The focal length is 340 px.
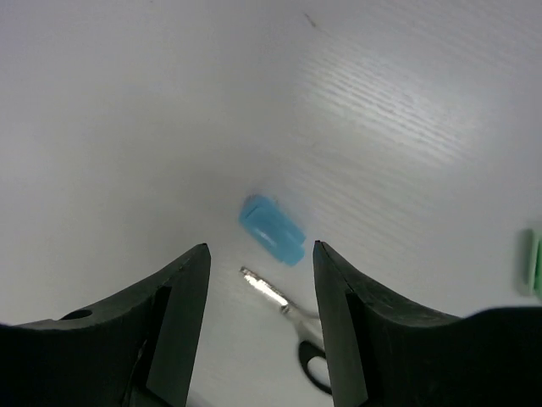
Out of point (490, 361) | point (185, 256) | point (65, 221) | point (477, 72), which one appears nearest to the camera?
point (490, 361)

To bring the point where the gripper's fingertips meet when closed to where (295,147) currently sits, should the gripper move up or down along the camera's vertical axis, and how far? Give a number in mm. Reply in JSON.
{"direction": "up", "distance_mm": 55}

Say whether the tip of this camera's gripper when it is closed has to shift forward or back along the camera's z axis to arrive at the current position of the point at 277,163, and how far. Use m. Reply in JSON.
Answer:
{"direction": "forward", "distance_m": 0.058}

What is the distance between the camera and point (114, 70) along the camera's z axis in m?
0.201

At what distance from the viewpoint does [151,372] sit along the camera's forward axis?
0.077m

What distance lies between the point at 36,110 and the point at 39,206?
0.063 metres

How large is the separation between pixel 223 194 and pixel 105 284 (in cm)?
10.8

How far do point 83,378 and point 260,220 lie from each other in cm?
14.7

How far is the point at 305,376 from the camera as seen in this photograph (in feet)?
0.788

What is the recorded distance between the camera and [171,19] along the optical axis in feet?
0.632

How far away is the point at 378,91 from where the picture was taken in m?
0.194

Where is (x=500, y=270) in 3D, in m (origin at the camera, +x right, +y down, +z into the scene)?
(0.147, 0.042, 0.214)

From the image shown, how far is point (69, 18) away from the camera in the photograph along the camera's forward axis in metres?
0.196

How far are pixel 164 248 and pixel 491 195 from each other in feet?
0.692

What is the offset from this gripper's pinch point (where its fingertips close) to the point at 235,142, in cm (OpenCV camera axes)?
(-1.8, -5.8, 5.7)

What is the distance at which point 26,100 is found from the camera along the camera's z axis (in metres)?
0.208

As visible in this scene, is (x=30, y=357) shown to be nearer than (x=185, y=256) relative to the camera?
Yes

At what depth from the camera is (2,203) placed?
0.224 meters

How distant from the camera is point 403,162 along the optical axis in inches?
7.97

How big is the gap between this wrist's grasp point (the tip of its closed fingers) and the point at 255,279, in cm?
8.2

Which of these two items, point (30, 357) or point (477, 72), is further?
point (477, 72)

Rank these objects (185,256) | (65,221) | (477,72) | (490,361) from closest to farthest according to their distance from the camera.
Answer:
(490,361) < (185,256) < (477,72) < (65,221)

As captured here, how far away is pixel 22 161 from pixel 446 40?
0.271 meters

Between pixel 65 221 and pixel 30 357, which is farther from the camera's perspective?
pixel 65 221

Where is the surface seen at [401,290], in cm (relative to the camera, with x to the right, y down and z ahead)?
(8.6, 5.6, 22.1)

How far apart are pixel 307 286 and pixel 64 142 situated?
18.3 cm

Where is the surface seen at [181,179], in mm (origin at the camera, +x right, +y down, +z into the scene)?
(-58, -17, 213)
